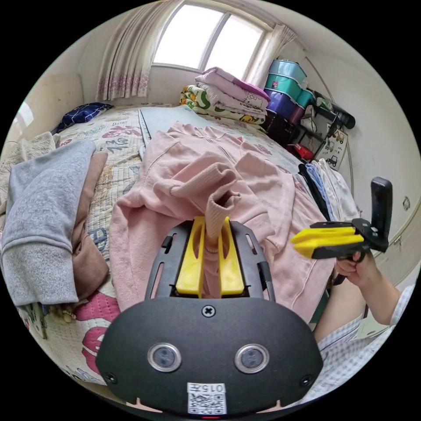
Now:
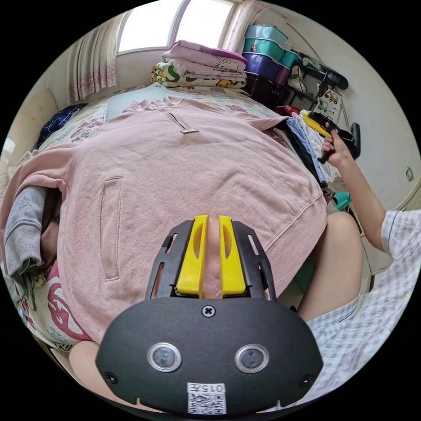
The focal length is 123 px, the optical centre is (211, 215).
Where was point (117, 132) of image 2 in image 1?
[173, 152]
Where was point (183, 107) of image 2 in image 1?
[226, 142]
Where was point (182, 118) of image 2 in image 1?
[233, 155]
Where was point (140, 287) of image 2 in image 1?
hidden
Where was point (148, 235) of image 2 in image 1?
hidden
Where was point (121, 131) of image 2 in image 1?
[178, 153]
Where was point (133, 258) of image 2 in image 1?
hidden
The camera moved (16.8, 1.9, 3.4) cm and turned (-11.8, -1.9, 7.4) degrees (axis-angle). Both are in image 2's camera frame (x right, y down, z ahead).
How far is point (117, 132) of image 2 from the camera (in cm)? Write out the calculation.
Match in image 1: (173, 152)
Lens distortion: too large to triangulate
Depth by eye ≈ 27.0 cm
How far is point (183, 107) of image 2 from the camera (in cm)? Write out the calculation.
Match in image 1: (226, 142)
Lens distortion: too large to triangulate
Depth by eye ≈ 42.4 cm
